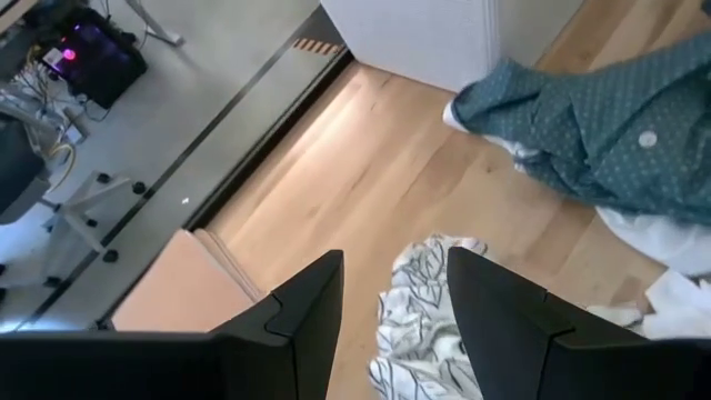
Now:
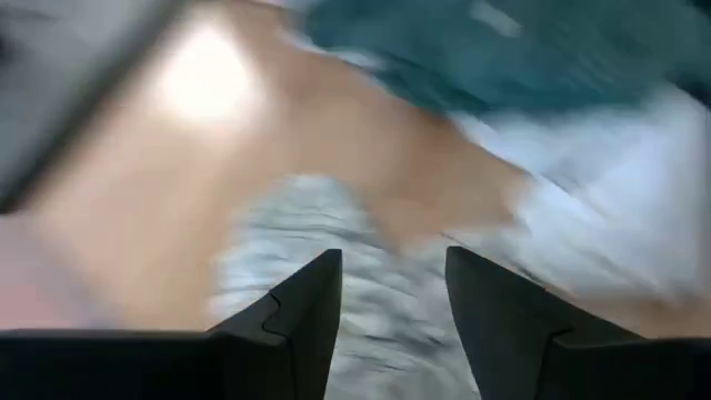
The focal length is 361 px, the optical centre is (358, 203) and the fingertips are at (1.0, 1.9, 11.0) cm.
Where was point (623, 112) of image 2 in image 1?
out of view
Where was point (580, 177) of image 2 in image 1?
out of view
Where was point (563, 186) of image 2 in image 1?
[699, 282]
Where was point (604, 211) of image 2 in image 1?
out of view
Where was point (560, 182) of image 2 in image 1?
[699, 280]
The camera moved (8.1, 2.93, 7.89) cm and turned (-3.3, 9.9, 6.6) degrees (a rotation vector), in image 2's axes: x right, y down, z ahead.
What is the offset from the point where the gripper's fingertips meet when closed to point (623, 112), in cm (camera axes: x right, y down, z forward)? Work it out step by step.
Match in image 1: out of view, so can't triangulate
Depth by eye ~ 22.4 cm
Right of the camera ~ 16.7 cm
Down from the camera ~ -5.7 cm
From the fingertips = (right, down, depth) - fingertips = (16.7, -5.7, 22.4) - (1.0, 1.9, 11.0) = (15.7, -7.6, 11.4) cm
Between the fingers? no
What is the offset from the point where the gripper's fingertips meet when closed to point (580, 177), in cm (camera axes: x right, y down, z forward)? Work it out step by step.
Match in image 1: out of view, so can't triangulate
Depth by eye ~ 23.4 cm
Right of the camera ~ 14.6 cm
Down from the camera ~ -1.7 cm
From the fingertips = (right, down, depth) - fingertips = (14.6, -1.7, 23.4) - (1.0, 1.9, 11.0) = (13.6, -3.6, 12.4) cm
Between the fingers? no
